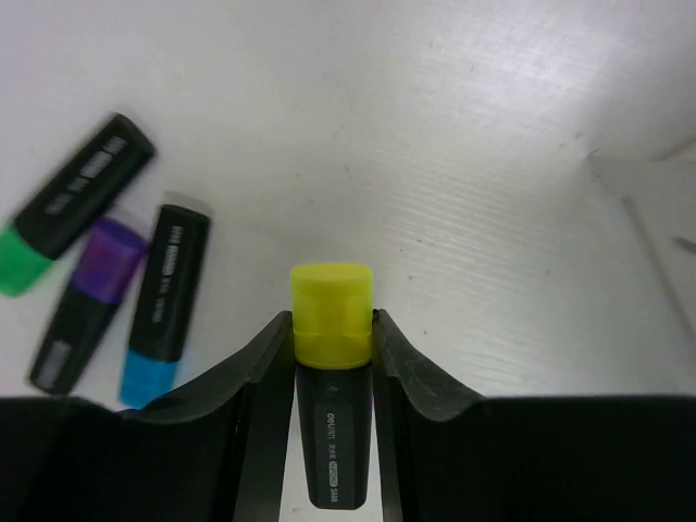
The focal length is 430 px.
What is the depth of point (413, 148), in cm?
18.2
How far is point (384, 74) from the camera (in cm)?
17.4
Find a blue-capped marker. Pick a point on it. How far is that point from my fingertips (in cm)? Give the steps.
Where the fingertips would meet: at (334, 319), depth: about 14.9 cm
Blue-capped marker: at (177, 249), depth: about 19.1 cm
Forward = object depth - fingertip depth = 19.1 - 14.9 = 4.2 cm
Right of the fingertips: about -7.1 cm
Down from the fingertips: about -2.6 cm
Total distance = sqrt(forward^2 + right^2 + down^2) = sqrt(4.2^2 + (-7.1)^2 + (-2.6)^2) = 8.6 cm
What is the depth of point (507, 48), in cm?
16.7
